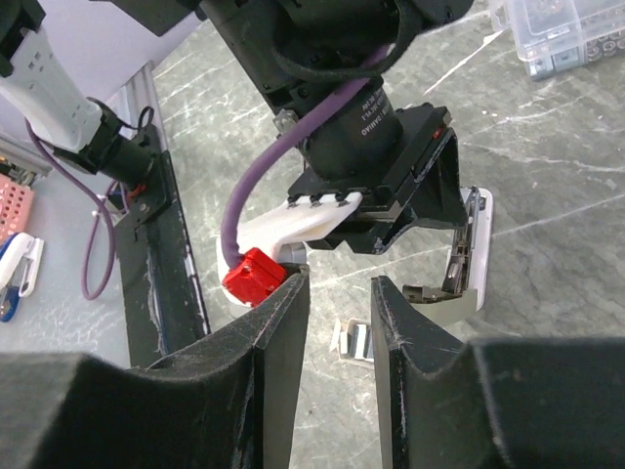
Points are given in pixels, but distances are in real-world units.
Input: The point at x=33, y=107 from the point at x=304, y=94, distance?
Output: Around 0.422 m.
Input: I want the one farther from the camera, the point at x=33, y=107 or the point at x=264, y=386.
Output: That would be the point at x=33, y=107.
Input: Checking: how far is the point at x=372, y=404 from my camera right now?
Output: Somewhere near 0.340 m.
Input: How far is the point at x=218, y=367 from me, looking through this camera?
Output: The camera is 0.070 m from the point at x=218, y=367.
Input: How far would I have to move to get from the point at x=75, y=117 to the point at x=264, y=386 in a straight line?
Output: My estimate is 0.563 m.
